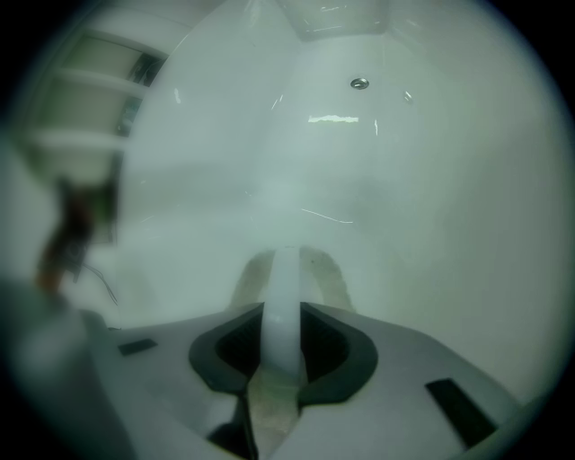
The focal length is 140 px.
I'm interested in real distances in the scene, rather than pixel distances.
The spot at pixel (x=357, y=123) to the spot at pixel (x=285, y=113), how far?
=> 0.291 m
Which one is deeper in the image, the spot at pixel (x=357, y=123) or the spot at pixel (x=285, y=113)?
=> The spot at pixel (x=285, y=113)
